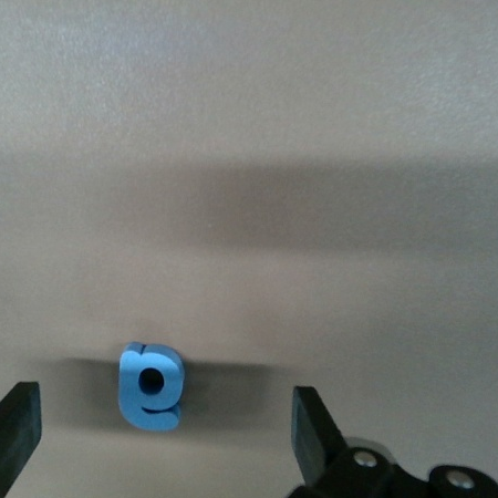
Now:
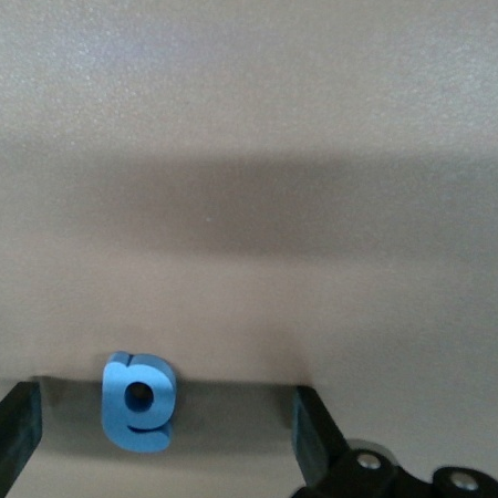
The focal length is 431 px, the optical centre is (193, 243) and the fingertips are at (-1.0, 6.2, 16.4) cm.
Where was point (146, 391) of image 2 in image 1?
[157, 376]
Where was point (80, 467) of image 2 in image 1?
[101, 443]
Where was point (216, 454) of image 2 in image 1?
[222, 431]
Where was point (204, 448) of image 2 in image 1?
[210, 426]
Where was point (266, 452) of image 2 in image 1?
[269, 428]
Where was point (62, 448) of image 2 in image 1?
[86, 424]
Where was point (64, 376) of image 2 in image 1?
[87, 362]
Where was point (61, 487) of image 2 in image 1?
[85, 460]
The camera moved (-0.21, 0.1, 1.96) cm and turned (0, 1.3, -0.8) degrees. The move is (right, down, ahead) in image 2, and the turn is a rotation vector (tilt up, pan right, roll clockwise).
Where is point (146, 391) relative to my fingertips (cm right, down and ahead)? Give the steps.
Match in image 1: (157, 376)
Lens distortion: small
With the camera's turn undone = (157, 376) rotated by (0, -1.3, 0.8) degrees = (145, 376)
Parallax in y = 376 - 391 = -15 px
Pixels from centre = 376 - 243 = 133 px
Depth = (focal length * move down - pixels from centre * move ahead) / parallax = (431 * 0.1 - 133 * 1.96) / (-15) = (43.1 - 260.68) / (-15) = -217.58 / (-15) = 14.5 cm
Right of the camera = (x - centre x) * depth / focal length = (146 - 193) * 14.5 / 431 = -1.6 cm
Down from the camera = (y - centre y) * depth / focal length = (391 - 243) * 14.5 / 431 = 5.0 cm
From the fingertips = (right, down, depth) - fingertips = (-1.6, 5.0, 14.5) - (-1.0, 6.2, 16.4) = (-0.6, -1.2, -1.9) cm
Between the fingers? maybe
